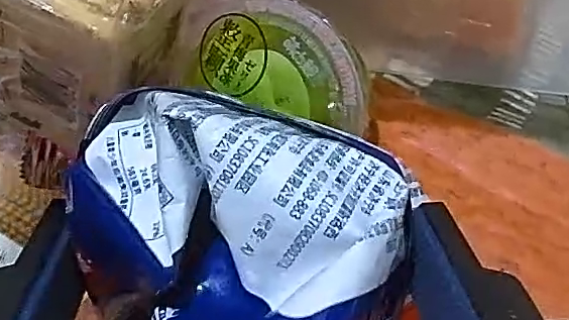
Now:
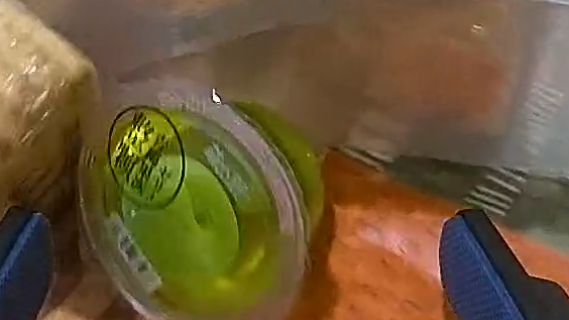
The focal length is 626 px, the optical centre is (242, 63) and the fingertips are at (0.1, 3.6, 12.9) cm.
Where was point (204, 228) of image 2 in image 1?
[281, 107]
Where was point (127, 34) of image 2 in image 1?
out of view
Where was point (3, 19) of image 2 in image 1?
out of view
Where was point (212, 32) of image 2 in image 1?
out of view
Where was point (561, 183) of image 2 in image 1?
[565, 108]
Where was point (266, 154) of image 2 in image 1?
[335, 41]
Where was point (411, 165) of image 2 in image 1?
[442, 89]
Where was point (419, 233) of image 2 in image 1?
[452, 142]
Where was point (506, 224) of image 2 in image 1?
[522, 133]
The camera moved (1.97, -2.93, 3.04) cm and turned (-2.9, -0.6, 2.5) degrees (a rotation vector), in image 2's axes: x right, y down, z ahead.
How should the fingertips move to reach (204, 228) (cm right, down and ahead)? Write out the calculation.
Match in image 1: (281, 107)
Lens distortion: small
Without the rotation = (281, 107) rotated by (2.9, 0.6, -2.5) degrees = (289, 73)
Shift in y = 73 - 228 = -155 px
Pixels from centre = 73 - 63 = 10 px
Depth = (focal length · move down - pixels from centre · move ahead) / shift = (626 · (-2.93) - 10 · 3.04) / (-155) = (-1834.18 - 30.4) / (-155) = -1864.58 / (-155) = 12.0 cm
Right of the camera = (x - centre x) · depth / focal length = (204 - 242) · 12.0 / 626 = -0.7 cm
Down from the camera = (y - centre y) · depth / focal length = (228 - 63) · 12.0 / 626 = 3.2 cm
Offset = (right, down, depth) - fingertips = (-0.7, 3.2, 12.0) - (0.1, 3.6, 12.9) = (-0.8, -0.4, -0.9) cm
Between the fingers? yes
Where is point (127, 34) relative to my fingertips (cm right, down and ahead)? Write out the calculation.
Match in image 1: out of view, so can't triangulate
Depth by eye ≈ 13.1 cm
Right of the camera = (x - centre x) · depth / focal length = (127 - 242) · 13.1 / 626 = -2.4 cm
Down from the camera = (y - centre y) · depth / focal length = (34 - 63) · 13.1 / 626 = -0.6 cm
Offset = (right, down, depth) - fingertips = (-2.4, -0.6, 13.1) - (0.1, 3.6, 12.9) = (-2.5, -4.2, 0.2) cm
Between the fingers? no
